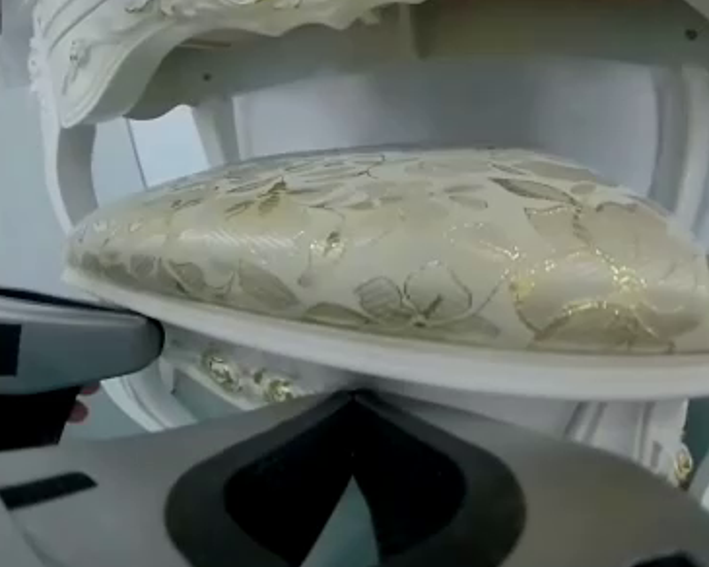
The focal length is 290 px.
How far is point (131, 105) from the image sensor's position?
0.235 meters

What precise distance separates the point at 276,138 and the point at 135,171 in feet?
2.255

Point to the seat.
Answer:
(426,249)

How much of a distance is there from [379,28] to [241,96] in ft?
1.131

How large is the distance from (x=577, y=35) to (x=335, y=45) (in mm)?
385

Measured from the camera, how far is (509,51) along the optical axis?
1.048 feet

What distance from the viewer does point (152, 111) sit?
41.0 centimetres

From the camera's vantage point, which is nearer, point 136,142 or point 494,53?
point 494,53

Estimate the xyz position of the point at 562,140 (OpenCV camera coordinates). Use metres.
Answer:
(0.356, -0.231, 0.400)

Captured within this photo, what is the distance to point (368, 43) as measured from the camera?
0.375 meters

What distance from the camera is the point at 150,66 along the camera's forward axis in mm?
196

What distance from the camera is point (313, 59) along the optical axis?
419 mm

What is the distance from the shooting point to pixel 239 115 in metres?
0.573

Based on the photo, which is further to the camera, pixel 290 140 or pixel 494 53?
pixel 290 140

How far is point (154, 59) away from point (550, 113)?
0.550 m

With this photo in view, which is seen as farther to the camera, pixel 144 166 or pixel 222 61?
pixel 144 166

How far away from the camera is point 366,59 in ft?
1.313

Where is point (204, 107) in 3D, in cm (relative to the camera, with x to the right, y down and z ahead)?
(-32.3, -36.8, 51.5)
